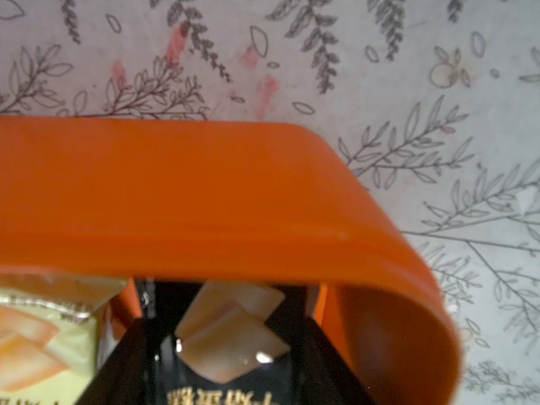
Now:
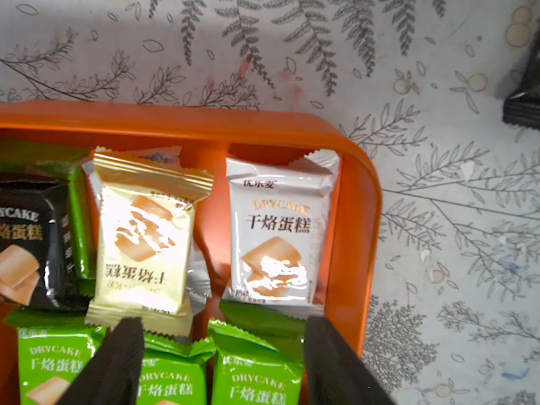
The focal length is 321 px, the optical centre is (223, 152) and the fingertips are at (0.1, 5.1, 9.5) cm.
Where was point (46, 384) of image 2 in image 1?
out of view
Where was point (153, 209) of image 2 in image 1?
[19, 322]
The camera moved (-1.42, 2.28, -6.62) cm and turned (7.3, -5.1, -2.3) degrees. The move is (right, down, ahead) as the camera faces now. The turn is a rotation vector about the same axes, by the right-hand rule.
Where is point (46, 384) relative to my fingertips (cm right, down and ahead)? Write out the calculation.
In image 1: out of view, so can't triangulate
Depth ~ 17.2 cm
Right of the camera ~ -9.5 cm
Down from the camera ~ 11.6 cm
From the fingertips = (right, down, depth) - fingertips = (-9.5, 11.6, 17.2) - (0.1, 5.1, 9.5) = (-9.6, 6.5, 7.7) cm
Between the fingers? no
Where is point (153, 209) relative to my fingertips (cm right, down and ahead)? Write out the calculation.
In image 1: (19, 322)
Lens distortion: small
With the camera's turn undone = (19, 322) rotated by (-7.3, 5.1, 2.3) degrees = (36, 359)
Parallax in y = 359 - 209 = 150 px
Pixels from centre = 359 - 152 = 207 px
Depth = (focal length * move down - pixels from centre * move ahead) / parallax = (321 * 2.28 - 207 * (-6.62)) / 150 = (731.88 - (-1370.34)) / 150 = 2102.22 / 150 = 14.0 cm
Right of the camera ~ -3.1 cm
Down from the camera ~ 2.3 cm
From the fingertips = (right, down, depth) - fingertips = (-3.1, 2.3, 14.0) - (0.1, 5.1, 9.5) = (-3.2, -2.8, 4.5) cm
Between the fingers? no
